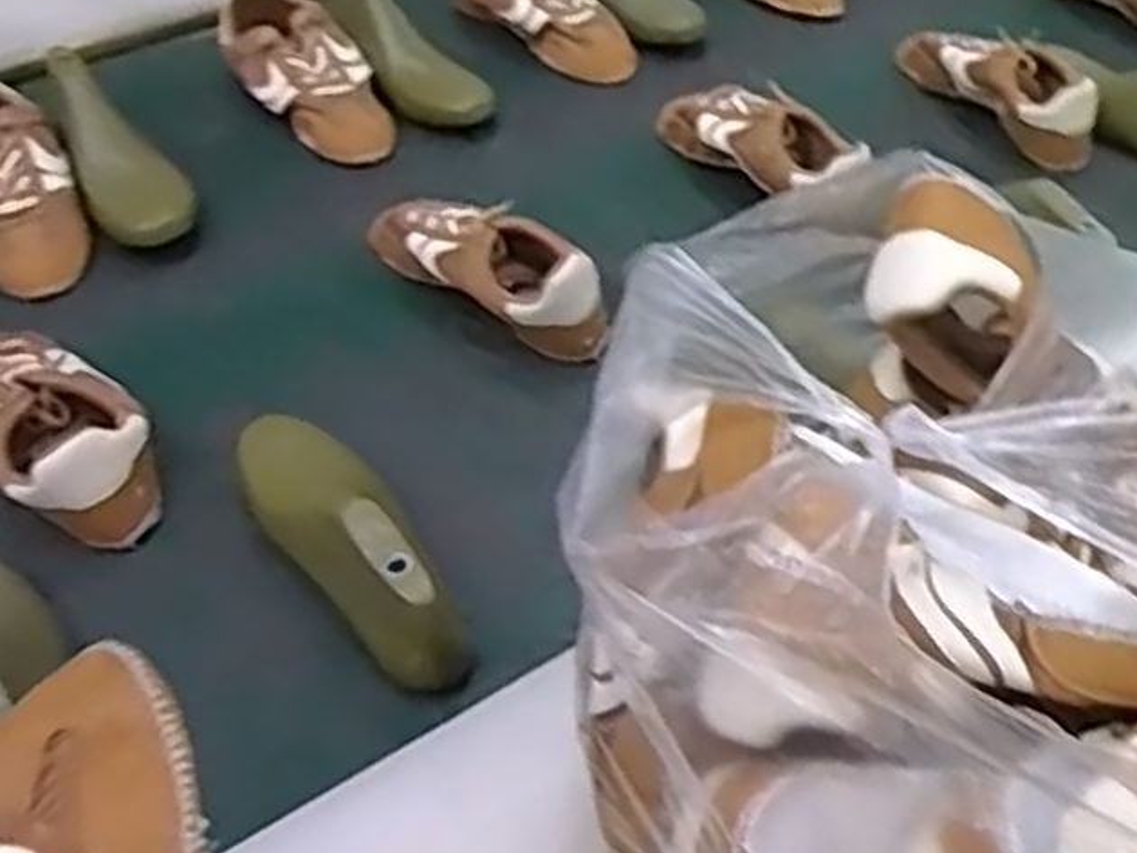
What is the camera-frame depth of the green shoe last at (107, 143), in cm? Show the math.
Opposite edges: (46, 59), (195, 230)
Actual size across the line of sight ≈ 18.2 cm
Size in pixels = √((195 − 46)² + (230 − 59)²) = 227 px
Focal length ≈ 1240 px
Depth = focal length × actual size / size in pixels = 1240 × 18.2 / 227 = 99.4 cm
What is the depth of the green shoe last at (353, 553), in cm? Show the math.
Opposite edges: (249, 422), (467, 678)
Actual size across the line of sight ≈ 20.5 cm
Size in pixels = √((467 − 249)² + (678 − 422)²) = 336 px
Depth = focal length × actual size / size in pixels = 1240 × 20.5 / 336 = 75.7 cm
